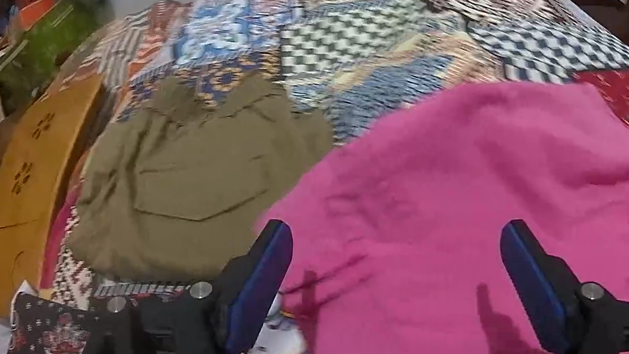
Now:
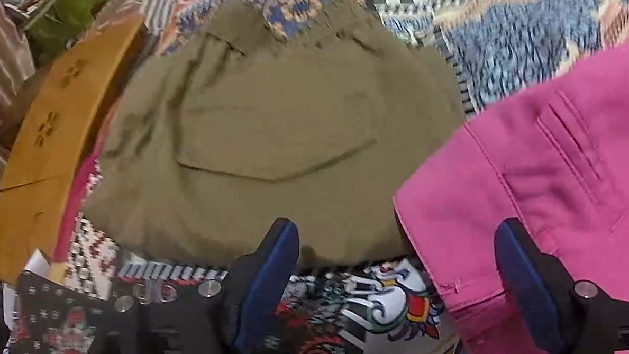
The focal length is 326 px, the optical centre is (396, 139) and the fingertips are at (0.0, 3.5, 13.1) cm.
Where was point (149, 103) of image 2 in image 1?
[112, 164]
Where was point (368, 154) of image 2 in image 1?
[260, 199]
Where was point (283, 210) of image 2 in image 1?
[204, 240]
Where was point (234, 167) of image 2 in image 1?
[173, 211]
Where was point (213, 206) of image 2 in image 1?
[160, 239]
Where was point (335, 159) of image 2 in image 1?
[240, 203]
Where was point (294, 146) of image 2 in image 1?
[213, 195]
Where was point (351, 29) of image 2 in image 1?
[255, 104]
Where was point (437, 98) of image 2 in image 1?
[306, 157]
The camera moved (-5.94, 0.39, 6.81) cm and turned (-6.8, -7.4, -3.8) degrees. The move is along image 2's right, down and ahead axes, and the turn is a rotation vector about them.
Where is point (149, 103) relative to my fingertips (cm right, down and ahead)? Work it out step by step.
Match in image 1: (112, 164)
Lens distortion: too large to triangulate
Estimated depth ~ 18.9 cm
Right of the camera ~ -18.2 cm
Down from the camera ~ -2.7 cm
From the fingertips = (right, down, depth) - fingertips = (-18.2, -2.7, 18.9) - (0.0, 3.5, 13.1) = (-18.2, -6.2, 5.8) cm
Between the fingers? no
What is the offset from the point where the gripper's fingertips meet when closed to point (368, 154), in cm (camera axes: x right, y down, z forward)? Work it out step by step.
Match in image 1: (260, 199)
Lens distortion: too large to triangulate
Estimated depth ~ 17.7 cm
Right of the camera = (x - centre x) * depth / focal length = (368 - 396) * 17.7 / 326 = -1.5 cm
Down from the camera = (y - centre y) * depth / focal length = (154 - 139) * 17.7 / 326 = 0.8 cm
From the fingertips = (right, down, depth) - fingertips = (-1.5, 0.8, 17.7) - (0.0, 3.5, 13.1) = (-1.5, -2.7, 4.6) cm
Between the fingers? no
